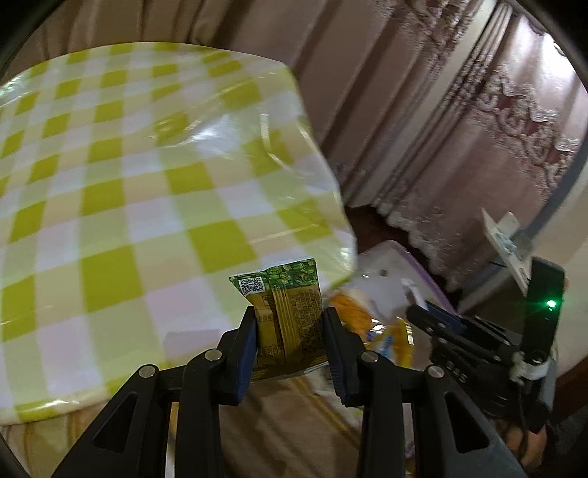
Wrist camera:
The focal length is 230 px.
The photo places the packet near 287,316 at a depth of 10.8 centimeters.
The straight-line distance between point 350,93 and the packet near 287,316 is 83.3 centimeters.
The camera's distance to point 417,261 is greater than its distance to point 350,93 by 92.0 centimeters.
